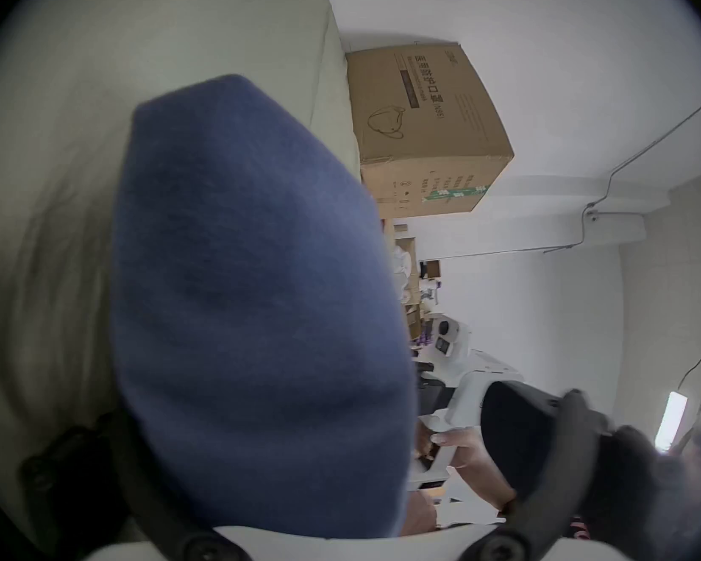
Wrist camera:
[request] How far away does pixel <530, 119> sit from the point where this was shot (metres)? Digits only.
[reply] 1.0
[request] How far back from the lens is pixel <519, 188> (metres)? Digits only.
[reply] 2.0
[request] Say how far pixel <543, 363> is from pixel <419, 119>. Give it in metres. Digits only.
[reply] 3.7
